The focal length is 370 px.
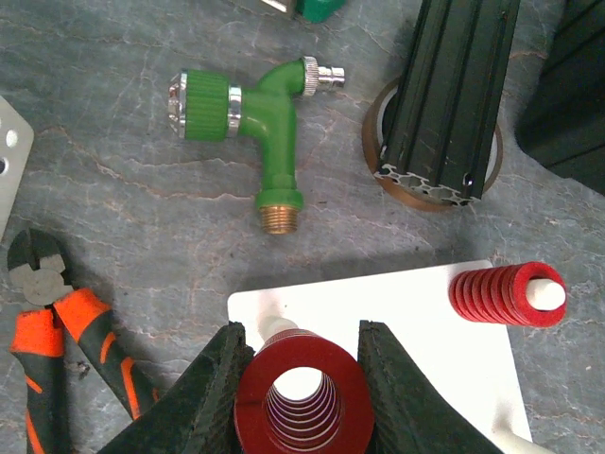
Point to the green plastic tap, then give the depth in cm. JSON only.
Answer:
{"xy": [260, 105], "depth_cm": 20.8}

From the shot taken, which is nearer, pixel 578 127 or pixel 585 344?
pixel 578 127

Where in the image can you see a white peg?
(275, 326)

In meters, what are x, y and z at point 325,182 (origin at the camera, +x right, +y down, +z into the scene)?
(0.011, -0.031, 0.236)

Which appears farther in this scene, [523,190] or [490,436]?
[523,190]

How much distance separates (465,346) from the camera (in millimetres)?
216

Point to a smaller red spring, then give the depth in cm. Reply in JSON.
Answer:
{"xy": [506, 296], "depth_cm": 17.1}

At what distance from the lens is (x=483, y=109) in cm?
22.9

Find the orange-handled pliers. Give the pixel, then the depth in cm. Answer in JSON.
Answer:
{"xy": [57, 323], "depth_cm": 18.0}

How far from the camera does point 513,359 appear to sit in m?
0.220

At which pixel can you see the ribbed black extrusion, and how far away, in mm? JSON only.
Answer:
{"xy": [454, 85], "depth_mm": 231}

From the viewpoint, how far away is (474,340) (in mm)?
217

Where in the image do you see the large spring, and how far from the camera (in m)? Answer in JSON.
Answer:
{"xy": [302, 353], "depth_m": 0.083}

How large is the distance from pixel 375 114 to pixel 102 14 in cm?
18.6

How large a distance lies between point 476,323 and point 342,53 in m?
0.199

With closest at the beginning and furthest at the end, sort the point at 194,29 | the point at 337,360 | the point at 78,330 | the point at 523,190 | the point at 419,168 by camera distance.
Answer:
the point at 337,360
the point at 78,330
the point at 419,168
the point at 194,29
the point at 523,190

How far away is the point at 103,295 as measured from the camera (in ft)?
0.650

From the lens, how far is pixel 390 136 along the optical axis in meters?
0.216

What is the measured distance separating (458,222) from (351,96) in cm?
11.2

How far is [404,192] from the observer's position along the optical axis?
0.229m

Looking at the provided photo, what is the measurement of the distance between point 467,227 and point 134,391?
219 millimetres

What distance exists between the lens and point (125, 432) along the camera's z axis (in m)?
0.055

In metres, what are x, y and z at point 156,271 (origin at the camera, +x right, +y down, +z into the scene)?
(-0.085, 0.023, 0.206)
